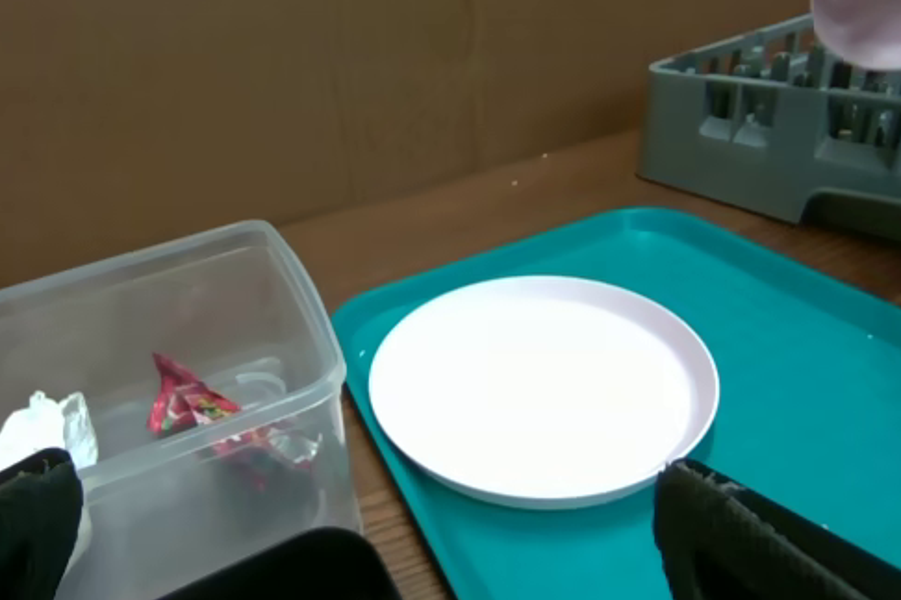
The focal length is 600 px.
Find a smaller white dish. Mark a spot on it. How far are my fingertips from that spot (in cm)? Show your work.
Where the fingertips would meet: pixel (364, 483), depth ≈ 9.5 cm
Smaller white dish: pixel (544, 378), depth ≈ 35.0 cm
Ahead = object depth - fingertip depth = 35.0 - 9.5 = 25.5 cm
Right of the fingertips ≈ 10.2 cm
Down from the fingertips ≈ 2.9 cm
Distance = √(ahead² + right² + down²) = √(25.5² + 10.2² + 2.9²) = 27.6 cm
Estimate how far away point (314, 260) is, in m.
0.547
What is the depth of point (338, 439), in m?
0.237
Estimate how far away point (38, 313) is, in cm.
34.9
